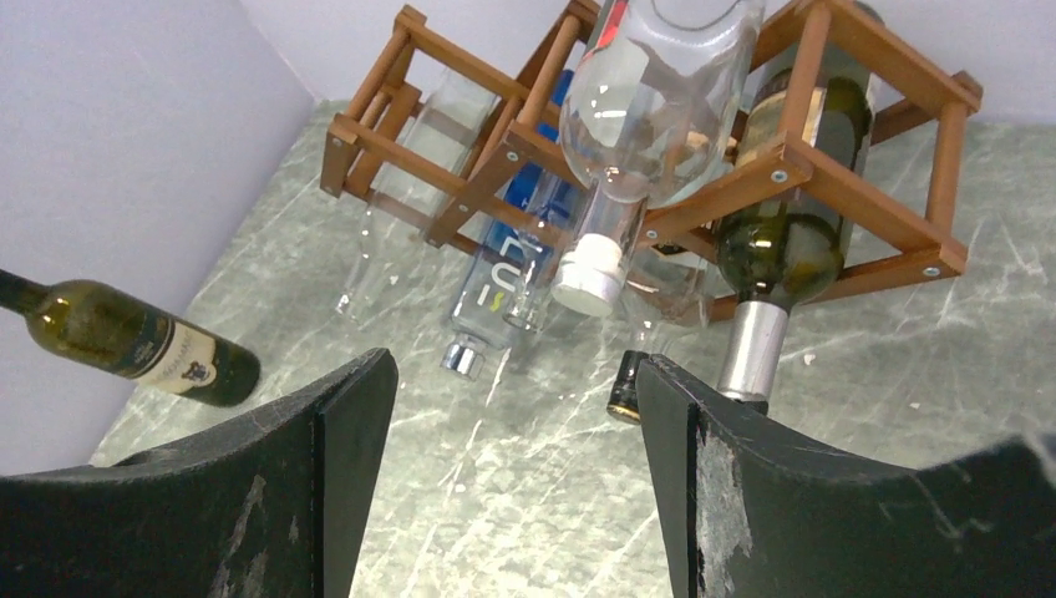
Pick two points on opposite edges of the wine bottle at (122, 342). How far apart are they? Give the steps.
Actual size ≈ 7.2 cm
Endpoints: (113, 373), (137, 299)
Size in pixels = sqrt((137 - 113)^2 + (373 - 299)^2) = 78 px
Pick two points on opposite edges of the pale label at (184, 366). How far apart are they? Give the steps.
Actual size ≈ 5.9 cm
Endpoints: (162, 351), (208, 383)
Size in pixels = sqrt((208 - 162)^2 + (383 - 351)^2) = 56 px
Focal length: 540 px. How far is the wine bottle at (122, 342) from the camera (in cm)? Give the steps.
Depth = focal length * actual size / size in pixels = 540 * 7.2 / 78 = 49.8 cm
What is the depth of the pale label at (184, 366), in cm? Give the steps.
Depth = focal length * actual size / size in pixels = 540 * 5.9 / 56 = 56.9 cm
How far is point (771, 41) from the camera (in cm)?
33.0
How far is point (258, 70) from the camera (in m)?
0.803
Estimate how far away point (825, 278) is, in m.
0.302
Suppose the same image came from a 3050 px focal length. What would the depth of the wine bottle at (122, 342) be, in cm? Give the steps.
Depth = focal length * actual size / size in pixels = 3050 * 7.2 / 78 = 281.5 cm
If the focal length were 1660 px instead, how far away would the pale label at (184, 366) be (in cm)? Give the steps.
Depth = focal length * actual size / size in pixels = 1660 * 5.9 / 56 = 174.9 cm
